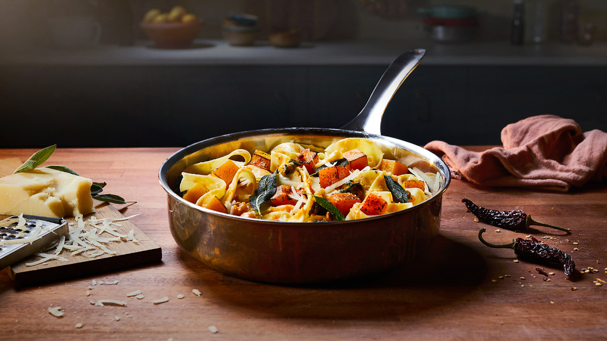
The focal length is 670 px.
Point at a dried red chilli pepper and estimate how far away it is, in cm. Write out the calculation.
Pixel: (506, 218)
Edge pixels: (461, 201), (569, 231)
Span in pixels = sqrt((569 - 461)^2 + (231 - 201)^2) = 112 px
Physical span ≈ 10.7 cm
Distance from the camera = focal length * physical span / span in pixels = 670 * 10.7 / 112 = 64.0 cm
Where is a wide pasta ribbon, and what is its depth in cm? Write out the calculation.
Pixel: (216, 162)
Edge pixels: (184, 171), (250, 153)
Span in pixels = sqrt((250 - 184)^2 + (171 - 153)^2) = 68 px
Physical span ≈ 6.7 cm
Distance from the camera = focal length * physical span / span in pixels = 670 * 6.7 / 68 = 66.0 cm
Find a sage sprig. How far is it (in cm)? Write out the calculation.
Pixel: (111, 198)
Edge pixels: (93, 196), (136, 202)
Span in pixels = sqrt((136 - 93)^2 + (202 - 196)^2) = 43 px
Physical span ≈ 4.4 cm
Distance from the camera = focal length * physical span / span in pixels = 670 * 4.4 / 43 = 68.6 cm
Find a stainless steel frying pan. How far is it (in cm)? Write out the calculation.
Pixel: (309, 238)
Edge pixels: (175, 238), (450, 173)
Span in pixels = sqrt((450 - 175)^2 + (238 - 173)^2) = 283 px
Physical span ≈ 22.0 cm
Distance from the camera = focal length * physical span / span in pixels = 670 * 22.0 / 283 = 52.1 cm
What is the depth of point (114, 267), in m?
0.566
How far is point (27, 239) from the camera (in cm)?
55.4
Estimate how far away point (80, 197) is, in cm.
63.8
